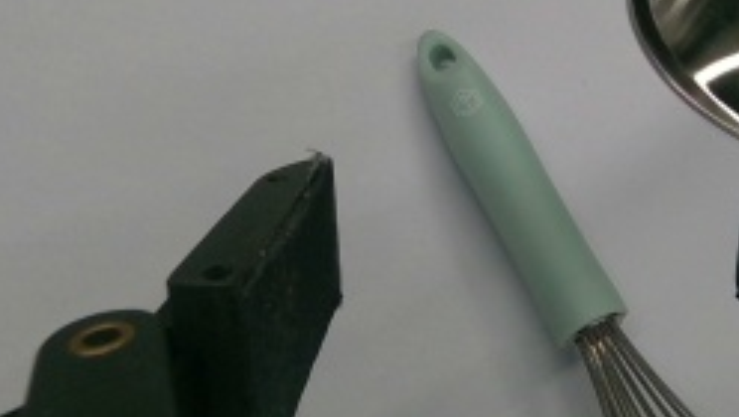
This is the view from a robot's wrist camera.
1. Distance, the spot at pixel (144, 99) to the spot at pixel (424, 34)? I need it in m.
0.101 m.
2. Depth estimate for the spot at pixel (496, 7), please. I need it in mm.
260 mm.
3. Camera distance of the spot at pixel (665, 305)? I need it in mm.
198 mm.
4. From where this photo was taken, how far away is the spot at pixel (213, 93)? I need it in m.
0.239 m.
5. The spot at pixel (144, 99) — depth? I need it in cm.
23.7 cm.
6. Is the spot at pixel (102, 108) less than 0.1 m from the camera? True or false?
False.
